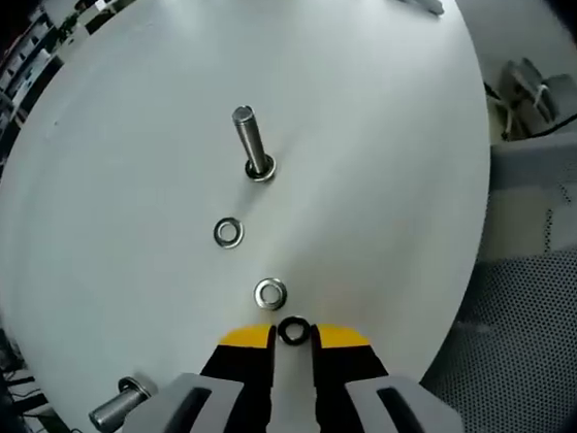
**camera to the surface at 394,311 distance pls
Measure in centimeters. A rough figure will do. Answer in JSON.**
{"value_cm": 12}

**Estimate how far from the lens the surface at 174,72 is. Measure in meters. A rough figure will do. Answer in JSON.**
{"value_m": 0.18}

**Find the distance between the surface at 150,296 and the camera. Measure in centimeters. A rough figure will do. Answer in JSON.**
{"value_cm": 13}

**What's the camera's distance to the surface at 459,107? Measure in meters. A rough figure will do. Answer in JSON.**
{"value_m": 0.16}

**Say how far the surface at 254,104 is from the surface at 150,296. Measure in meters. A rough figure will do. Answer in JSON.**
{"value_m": 0.17}

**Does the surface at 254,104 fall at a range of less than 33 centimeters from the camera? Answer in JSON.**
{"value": true}

